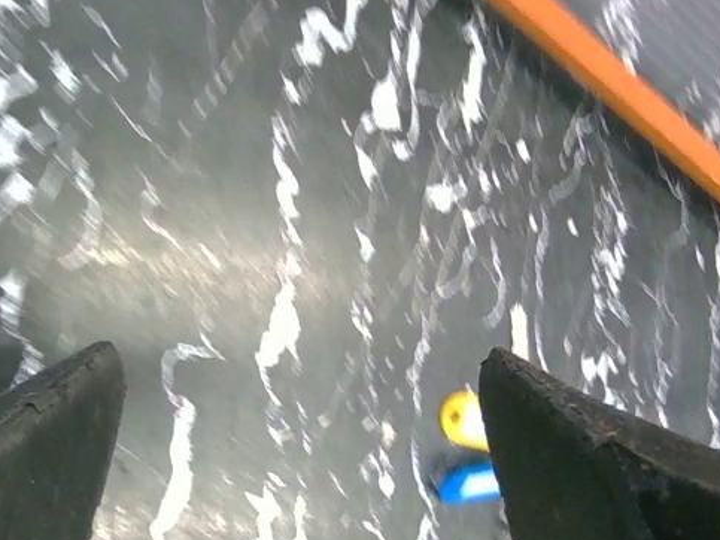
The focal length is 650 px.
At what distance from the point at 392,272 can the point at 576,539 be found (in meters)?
0.196

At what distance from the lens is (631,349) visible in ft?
1.183

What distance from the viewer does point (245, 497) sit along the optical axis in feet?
0.825

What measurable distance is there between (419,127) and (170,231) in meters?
0.125

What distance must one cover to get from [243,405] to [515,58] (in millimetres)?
214

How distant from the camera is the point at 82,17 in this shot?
0.748 ft

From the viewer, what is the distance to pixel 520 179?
32.7 cm

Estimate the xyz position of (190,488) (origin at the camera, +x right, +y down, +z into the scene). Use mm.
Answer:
(-65, 84, 241)

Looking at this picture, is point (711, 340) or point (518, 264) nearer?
point (518, 264)

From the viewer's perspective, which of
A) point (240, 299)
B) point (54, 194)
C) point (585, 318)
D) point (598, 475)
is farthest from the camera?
point (585, 318)

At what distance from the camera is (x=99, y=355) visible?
128mm

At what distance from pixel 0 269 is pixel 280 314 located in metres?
0.106

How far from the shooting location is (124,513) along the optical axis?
0.751 feet

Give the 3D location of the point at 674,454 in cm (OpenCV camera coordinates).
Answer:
(4.1, 2.4, 8.6)

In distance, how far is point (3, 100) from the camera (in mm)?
214

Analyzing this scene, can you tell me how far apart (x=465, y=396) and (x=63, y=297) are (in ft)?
0.593

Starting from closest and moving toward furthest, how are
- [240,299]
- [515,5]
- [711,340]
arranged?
[240,299]
[515,5]
[711,340]

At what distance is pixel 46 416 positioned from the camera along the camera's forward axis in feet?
0.333

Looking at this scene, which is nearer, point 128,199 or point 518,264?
point 128,199

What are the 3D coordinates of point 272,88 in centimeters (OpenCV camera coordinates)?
(-3.6, -7.4, 26.3)

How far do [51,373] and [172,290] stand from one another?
0.415ft

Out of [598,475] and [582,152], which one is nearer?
[598,475]

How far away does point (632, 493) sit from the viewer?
8.1 centimetres
